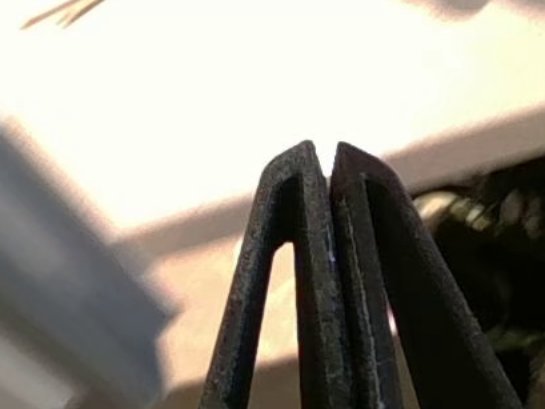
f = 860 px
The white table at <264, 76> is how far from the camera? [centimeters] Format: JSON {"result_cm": 57.9}
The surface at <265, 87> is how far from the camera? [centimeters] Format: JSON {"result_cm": 57.2}
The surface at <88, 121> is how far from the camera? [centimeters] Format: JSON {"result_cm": 60.4}
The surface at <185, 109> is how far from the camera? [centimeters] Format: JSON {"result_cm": 58.3}
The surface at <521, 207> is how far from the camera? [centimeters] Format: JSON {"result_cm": 136.1}
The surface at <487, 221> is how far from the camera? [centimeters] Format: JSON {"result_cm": 134.6}
